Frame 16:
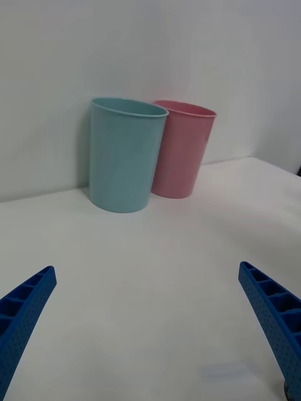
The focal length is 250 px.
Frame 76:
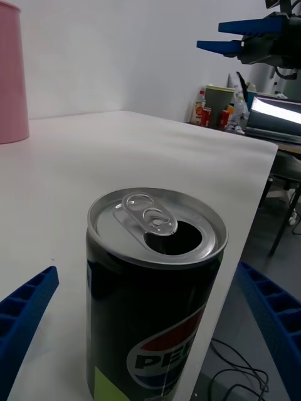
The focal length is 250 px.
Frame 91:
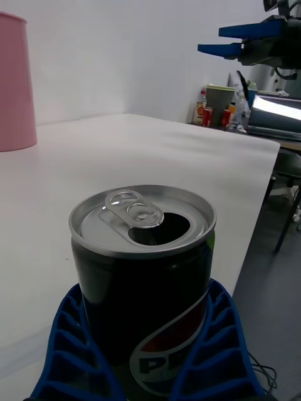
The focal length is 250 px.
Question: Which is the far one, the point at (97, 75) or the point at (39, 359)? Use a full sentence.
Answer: Out of the point at (97, 75) and the point at (39, 359), the one further from the camera is the point at (97, 75).

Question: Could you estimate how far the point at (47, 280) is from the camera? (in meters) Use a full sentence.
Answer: Looking through the camera, the point at (47, 280) is about 0.203 meters away.

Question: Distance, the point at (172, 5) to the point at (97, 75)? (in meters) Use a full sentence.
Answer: The actual distance between the point at (172, 5) and the point at (97, 75) is close to 0.548 meters.

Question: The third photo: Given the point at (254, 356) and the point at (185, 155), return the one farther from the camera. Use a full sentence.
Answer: Checking the point at (254, 356) against the point at (185, 155), the farther from the camera turns out to be the point at (254, 356).

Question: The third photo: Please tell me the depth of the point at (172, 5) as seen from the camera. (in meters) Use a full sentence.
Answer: The depth of the point at (172, 5) is 1.046 meters.

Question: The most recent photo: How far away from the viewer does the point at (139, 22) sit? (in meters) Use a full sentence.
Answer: Measured from the camera, the point at (139, 22) is 0.905 meters away.

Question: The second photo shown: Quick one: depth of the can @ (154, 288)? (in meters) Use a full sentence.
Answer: The depth of the can @ (154, 288) is 0.075 meters.

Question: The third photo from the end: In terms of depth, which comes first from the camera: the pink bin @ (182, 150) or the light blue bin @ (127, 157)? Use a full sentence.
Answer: Of the light blue bin @ (127, 157) and the pink bin @ (182, 150), the one nearer the lens is the light blue bin.

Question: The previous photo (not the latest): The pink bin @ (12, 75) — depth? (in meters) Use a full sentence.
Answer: The camera sees the pink bin @ (12, 75) at a depth of 0.440 meters.

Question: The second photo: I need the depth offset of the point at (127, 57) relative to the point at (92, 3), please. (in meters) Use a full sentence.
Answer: The depth gap between the point at (92, 3) and the farther point at (127, 57) is 0.206 meters.

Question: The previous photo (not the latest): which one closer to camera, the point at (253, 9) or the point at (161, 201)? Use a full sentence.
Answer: In the comparison between the point at (253, 9) and the point at (161, 201), the closer to the camera is the point at (161, 201).

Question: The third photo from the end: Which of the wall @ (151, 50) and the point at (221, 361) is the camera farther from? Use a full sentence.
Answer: Checking the wall @ (151, 50) against the point at (221, 361), the farther from the camera turns out to be the wall @ (151, 50).

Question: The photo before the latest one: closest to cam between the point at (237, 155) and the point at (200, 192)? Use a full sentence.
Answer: Of the point at (200, 192) and the point at (237, 155), the one nearer the lens is the point at (200, 192).

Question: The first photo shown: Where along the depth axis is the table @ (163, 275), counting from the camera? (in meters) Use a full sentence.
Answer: The image puts the table @ (163, 275) at a depth of 0.427 meters.

